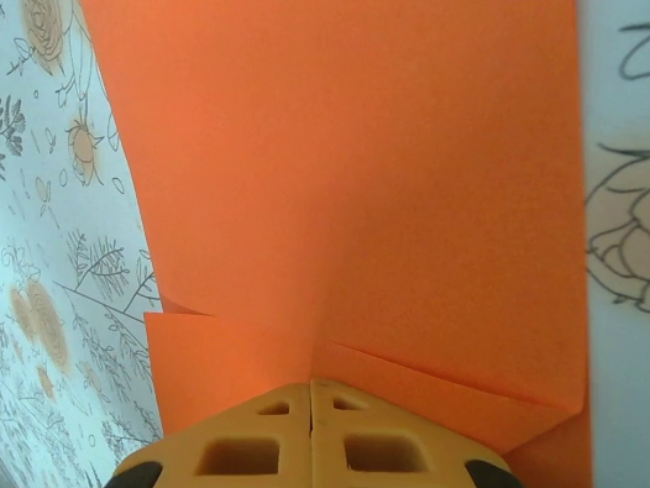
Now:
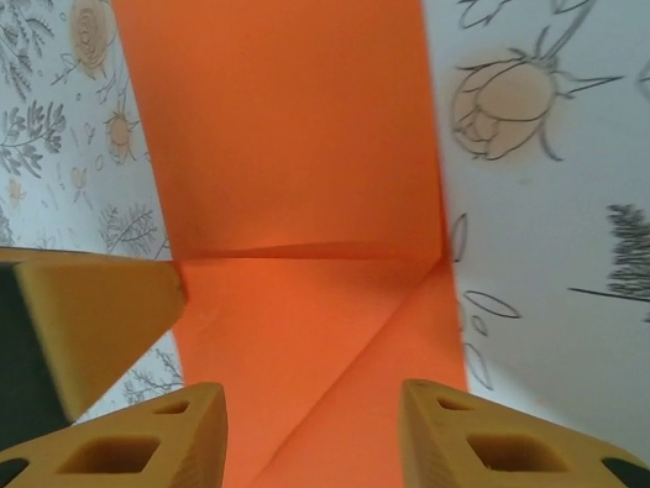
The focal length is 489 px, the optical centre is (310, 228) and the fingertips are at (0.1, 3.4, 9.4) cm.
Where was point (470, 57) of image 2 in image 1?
[634, 132]
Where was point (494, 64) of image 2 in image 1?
out of view
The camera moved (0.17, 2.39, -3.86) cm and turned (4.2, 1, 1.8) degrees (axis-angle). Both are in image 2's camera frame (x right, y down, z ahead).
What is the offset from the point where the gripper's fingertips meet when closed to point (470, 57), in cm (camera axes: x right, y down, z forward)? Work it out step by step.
In image 1: (634, 132)
Lens distortion: small
With the camera's turn undone = (634, 132) rotated by (-4.2, -1, -1.8) degrees = (615, 160)
Parallax in x = 615 - 470 = 145 px
Pixels from centre = 615 - 310 = 305 px
Depth = (focal length * move right - pixels from centre * move ahead) / parallax = (489 * 0.17 - 305 * (-3.86)) / 145 = (83.13 - (-1177.3)) / 145 = 1260.43 / 145 = 8.7 cm
Right of the camera = (x - centre x) * depth / focal length = (470 - 310) * 8.7 / 489 = 2.8 cm
Down from the camera = (y - centre y) * depth / focal length = (57 - 228) * 8.7 / 489 = -3.0 cm
From the fingertips = (right, down, depth) - fingertips = (2.8, -3.0, 8.7) - (0.1, 3.4, 9.4) = (2.7, -6.4, -0.7) cm
Would closing now pinch that exact spot? no
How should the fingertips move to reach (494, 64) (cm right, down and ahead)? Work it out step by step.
In image 1: out of view, so can't triangulate
Depth: about 8.4 cm
Right of the camera = (x - centre x) * depth / focal length = (494 - 310) * 8.4 / 489 = 3.2 cm
Down from the camera = (y - centre y) * depth / focal length = (64 - 228) * 8.4 / 489 = -2.8 cm
From the fingertips = (right, down, depth) - fingertips = (3.2, -2.8, 8.4) - (0.1, 3.4, 9.4) = (3.1, -6.2, -1.0) cm
Would closing now pinch that exact spot? no
